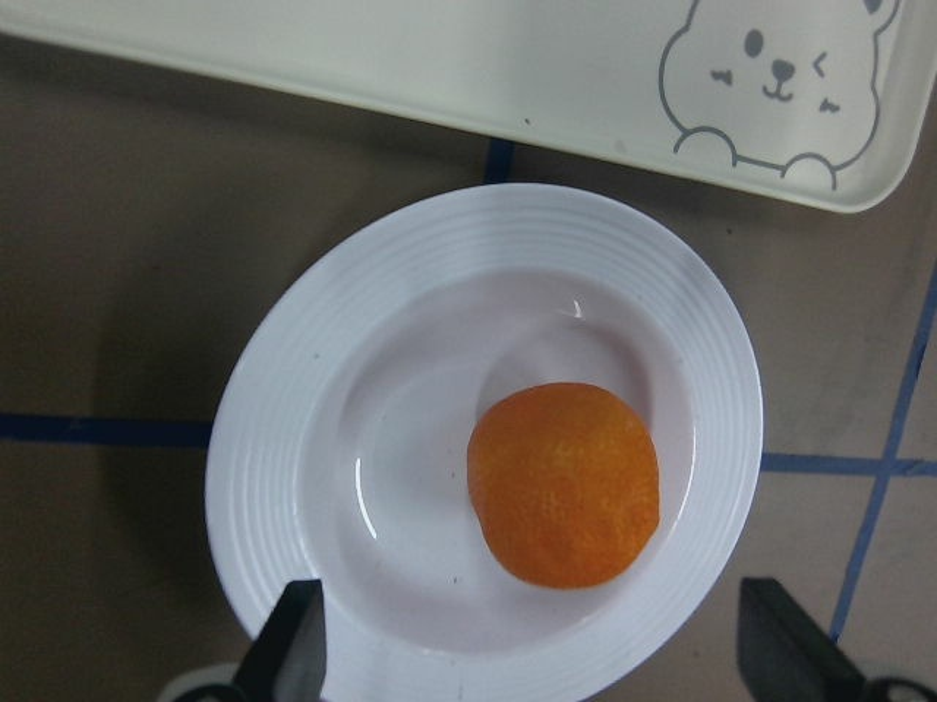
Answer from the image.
the 3d offset from hand to the tray @ (795, 98) in hand frame
Answer in m. Round it. Positive means right and down and forward. -> (0.13, -0.16, 0.16)
gripper pushed 0.14 m where it points... still short of the orange @ (564, 496)? -> no
How should the TCP move vertically in its camera image, up or down, to point straight at the plate @ (473, 296)? -> up
